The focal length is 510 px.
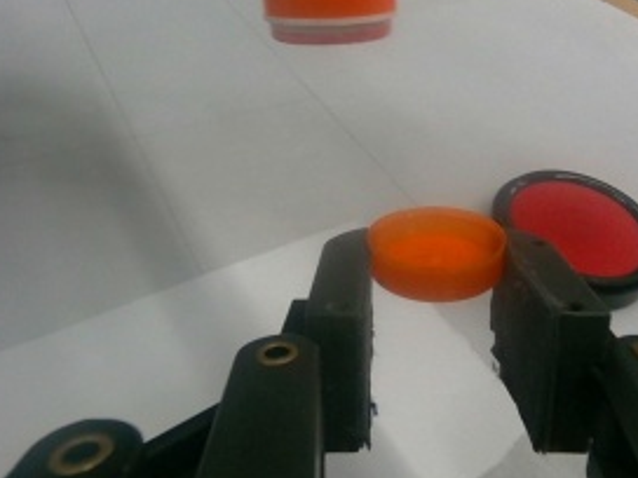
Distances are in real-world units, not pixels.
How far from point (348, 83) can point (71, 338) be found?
18.8 cm

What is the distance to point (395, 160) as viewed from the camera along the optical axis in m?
0.236

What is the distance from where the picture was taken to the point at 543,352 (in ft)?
0.228

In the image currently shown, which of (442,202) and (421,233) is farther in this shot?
(442,202)

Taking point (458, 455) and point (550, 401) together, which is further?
point (458, 455)

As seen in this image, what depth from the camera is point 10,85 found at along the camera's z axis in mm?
269

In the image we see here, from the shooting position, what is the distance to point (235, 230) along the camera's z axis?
0.203m

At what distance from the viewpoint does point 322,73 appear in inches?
11.37

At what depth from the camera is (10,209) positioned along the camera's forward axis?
8.23 inches

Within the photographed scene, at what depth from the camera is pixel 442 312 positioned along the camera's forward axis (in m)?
0.175

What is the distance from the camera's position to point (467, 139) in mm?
250

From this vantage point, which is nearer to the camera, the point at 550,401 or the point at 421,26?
the point at 550,401

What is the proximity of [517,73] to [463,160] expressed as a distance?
0.343 feet

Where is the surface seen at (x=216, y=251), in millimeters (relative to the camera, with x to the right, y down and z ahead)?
(-37, 5, 195)

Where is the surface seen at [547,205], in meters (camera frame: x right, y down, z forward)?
(0.094, -0.014, 0.199)

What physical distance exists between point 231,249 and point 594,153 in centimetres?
18.6

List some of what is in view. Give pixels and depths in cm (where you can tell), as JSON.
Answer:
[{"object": "disc", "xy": [578, 230], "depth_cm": 18.8}, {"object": "shallow orange cap", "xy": [437, 251]}]

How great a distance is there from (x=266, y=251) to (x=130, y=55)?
167 mm
